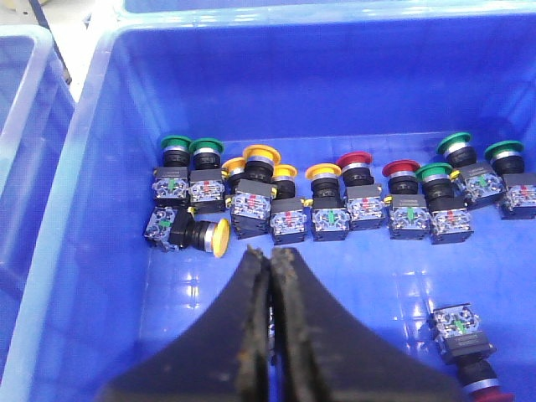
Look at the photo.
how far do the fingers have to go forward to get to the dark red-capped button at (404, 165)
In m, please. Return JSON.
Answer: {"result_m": 0.303}
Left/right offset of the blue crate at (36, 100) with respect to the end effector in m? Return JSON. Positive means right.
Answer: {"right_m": -0.174}
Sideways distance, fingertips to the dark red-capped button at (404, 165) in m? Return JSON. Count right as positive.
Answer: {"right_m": 0.143}
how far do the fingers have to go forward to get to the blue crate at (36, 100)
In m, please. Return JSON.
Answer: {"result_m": 0.226}
